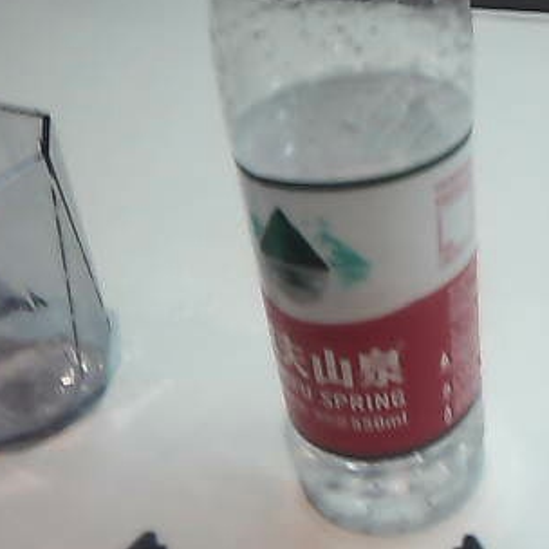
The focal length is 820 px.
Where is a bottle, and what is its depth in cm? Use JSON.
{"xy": [342, 31], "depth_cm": 17.4}
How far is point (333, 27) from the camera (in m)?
0.173
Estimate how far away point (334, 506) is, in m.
0.256
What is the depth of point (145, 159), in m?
0.479
